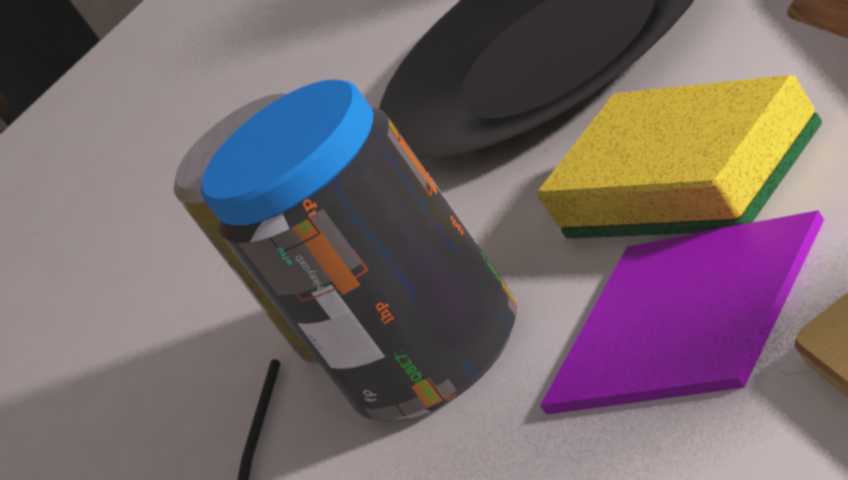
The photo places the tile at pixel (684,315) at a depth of 0.998 m.
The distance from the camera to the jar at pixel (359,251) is 1.017 m.
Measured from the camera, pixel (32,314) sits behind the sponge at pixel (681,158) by 0.343 m.
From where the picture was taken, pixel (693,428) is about 0.942 m away.
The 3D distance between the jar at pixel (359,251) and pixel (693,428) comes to 0.165 m.
